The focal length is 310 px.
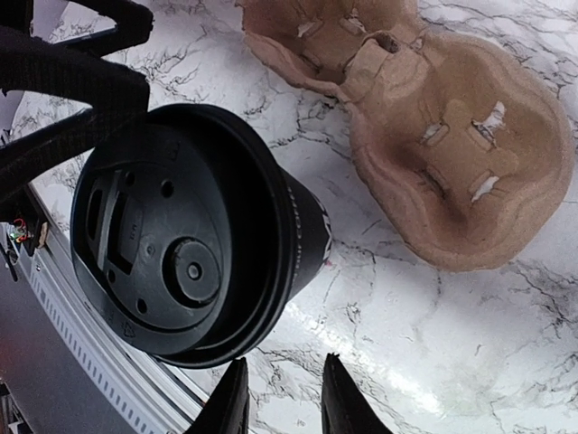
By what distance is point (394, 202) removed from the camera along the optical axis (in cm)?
13.6

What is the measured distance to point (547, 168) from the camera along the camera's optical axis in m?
0.107

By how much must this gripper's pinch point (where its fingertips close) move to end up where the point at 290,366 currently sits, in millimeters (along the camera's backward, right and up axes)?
(-101, 5, -51)

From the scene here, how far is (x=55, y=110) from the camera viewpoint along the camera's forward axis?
33.5cm

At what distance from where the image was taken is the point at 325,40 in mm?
194

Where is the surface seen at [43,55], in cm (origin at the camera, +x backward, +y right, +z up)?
(-4.8, -5.2, 3.5)

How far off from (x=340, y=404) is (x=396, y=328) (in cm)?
11.9

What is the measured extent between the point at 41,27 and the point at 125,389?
1.958 ft

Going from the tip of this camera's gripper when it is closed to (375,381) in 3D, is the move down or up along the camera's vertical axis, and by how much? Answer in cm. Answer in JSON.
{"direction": "down", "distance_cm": 5.4}

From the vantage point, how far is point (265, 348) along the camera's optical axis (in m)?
0.202

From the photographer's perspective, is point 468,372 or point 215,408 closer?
point 215,408

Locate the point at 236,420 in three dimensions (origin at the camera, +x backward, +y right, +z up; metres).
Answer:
(-0.070, -0.012, -0.055)

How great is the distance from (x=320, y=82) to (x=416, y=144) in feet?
0.224

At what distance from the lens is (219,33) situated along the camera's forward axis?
0.760 feet

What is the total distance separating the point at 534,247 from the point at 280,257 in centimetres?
16.1

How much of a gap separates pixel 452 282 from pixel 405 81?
0.375 feet

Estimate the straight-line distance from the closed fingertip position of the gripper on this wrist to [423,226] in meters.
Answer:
0.087

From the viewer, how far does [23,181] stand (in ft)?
0.219

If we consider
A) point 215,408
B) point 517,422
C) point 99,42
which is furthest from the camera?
point 517,422

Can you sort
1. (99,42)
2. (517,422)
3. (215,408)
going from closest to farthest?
(215,408)
(99,42)
(517,422)

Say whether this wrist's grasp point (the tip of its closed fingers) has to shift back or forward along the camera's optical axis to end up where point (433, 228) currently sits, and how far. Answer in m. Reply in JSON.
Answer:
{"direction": "forward", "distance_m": 0.039}

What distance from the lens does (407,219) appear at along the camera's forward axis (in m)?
0.133

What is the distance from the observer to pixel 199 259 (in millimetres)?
81

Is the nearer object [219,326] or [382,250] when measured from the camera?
[219,326]

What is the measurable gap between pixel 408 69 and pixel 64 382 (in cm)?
49.6

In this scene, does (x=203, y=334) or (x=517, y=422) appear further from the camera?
(x=517, y=422)

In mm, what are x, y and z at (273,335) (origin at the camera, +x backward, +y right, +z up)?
(-200, -6, -82)
